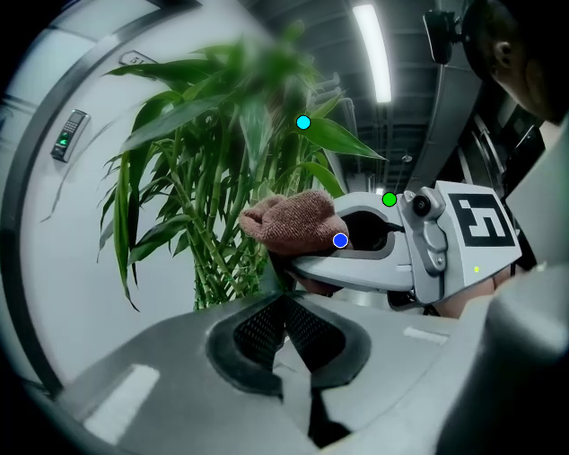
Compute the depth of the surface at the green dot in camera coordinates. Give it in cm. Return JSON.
{"estimate_cm": 11.7}
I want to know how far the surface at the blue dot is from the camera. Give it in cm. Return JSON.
{"estimate_cm": 10.0}
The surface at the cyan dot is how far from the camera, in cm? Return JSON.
{"estimate_cm": 26.7}
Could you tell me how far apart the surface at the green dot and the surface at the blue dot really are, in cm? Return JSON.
{"estimate_cm": 7.8}
